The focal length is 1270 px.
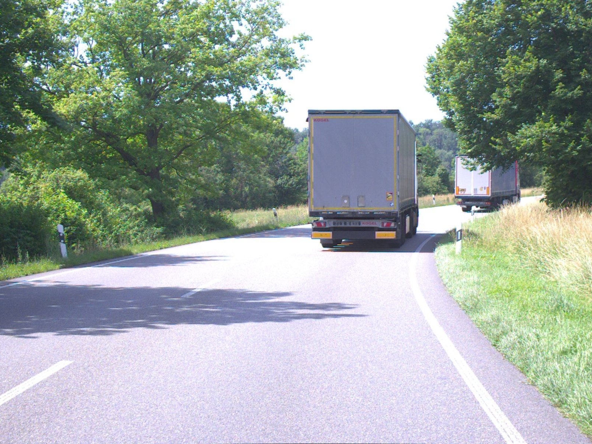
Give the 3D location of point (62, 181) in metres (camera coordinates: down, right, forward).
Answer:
(-1.33, -7.74, 42.10)

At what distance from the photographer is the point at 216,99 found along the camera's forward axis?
55349 millimetres

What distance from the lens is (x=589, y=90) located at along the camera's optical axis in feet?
140

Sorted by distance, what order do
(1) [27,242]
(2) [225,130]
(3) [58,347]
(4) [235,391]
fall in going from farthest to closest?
(2) [225,130], (1) [27,242], (3) [58,347], (4) [235,391]

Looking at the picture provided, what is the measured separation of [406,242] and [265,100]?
68.2 ft

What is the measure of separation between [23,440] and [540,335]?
599 centimetres

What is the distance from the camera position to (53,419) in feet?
28.9

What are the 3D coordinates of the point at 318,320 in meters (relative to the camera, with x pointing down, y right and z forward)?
(1.23, 0.28, 15.97)

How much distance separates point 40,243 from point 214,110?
17636 millimetres

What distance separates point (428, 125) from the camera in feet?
113

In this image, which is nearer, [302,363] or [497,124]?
[302,363]

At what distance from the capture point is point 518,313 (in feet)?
50.8

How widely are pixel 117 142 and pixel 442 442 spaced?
158ft

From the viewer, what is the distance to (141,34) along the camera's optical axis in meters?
50.3

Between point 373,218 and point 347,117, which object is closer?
point 347,117

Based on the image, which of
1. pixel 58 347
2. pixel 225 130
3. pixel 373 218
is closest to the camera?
pixel 58 347

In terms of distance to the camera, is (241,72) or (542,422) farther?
(241,72)

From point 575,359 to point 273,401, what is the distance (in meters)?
2.84

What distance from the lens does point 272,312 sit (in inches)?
677

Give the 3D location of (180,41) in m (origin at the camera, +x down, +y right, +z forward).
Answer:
(-6.88, -4.42, 48.61)

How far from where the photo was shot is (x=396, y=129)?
3452cm

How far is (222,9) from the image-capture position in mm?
49683

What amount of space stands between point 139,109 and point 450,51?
40.0 ft
